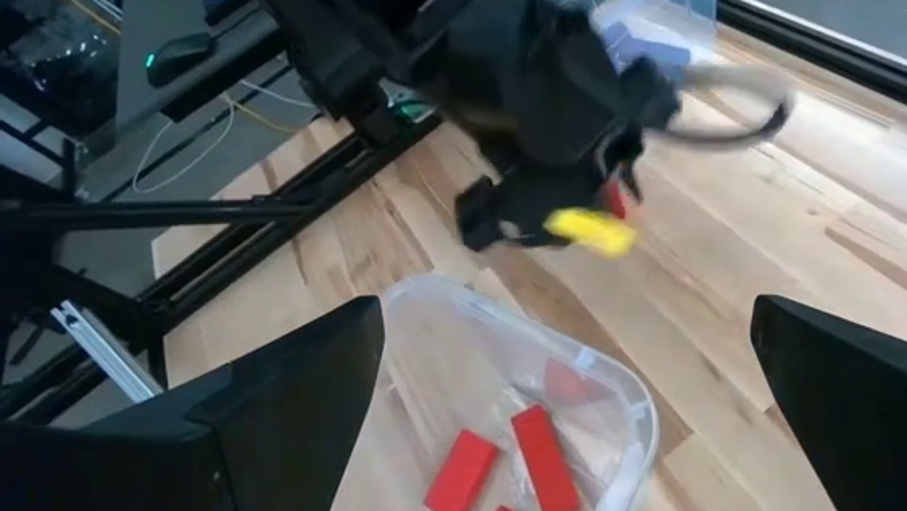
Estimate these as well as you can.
If the robot must leave behind whichever item appears nearer the top of the photo, which of the small yellow tag located at (592, 228) or the red block located at (463, 473) does it take?
the red block
Of the two sideways gaps around the small yellow tag located at (592, 228), is the gap to the left border the larger one?
yes
